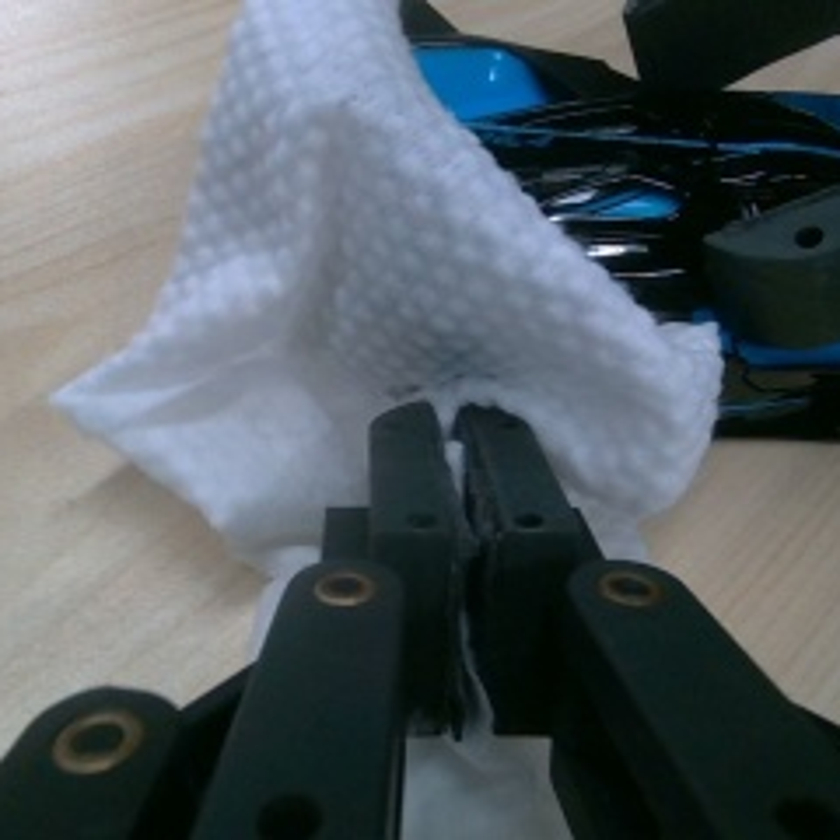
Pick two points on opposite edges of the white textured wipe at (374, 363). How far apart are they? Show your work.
Actual size ≈ 5.0 cm
Edges: (229, 541), (517, 189)
Apparent size = √((517 − 229)² + (541 − 189)²) = 455 px
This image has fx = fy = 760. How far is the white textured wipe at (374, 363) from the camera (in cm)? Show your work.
Depth = focal length × actual size ÷ apparent size = 760 × 5.0 ÷ 455 = 8.4 cm
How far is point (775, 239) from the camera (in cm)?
9.2
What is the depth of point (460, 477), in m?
0.08
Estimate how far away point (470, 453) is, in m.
0.08
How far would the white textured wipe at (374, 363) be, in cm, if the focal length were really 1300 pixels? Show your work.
Depth = focal length × actual size ÷ apparent size = 1300 × 5.0 ÷ 455 = 14.3 cm
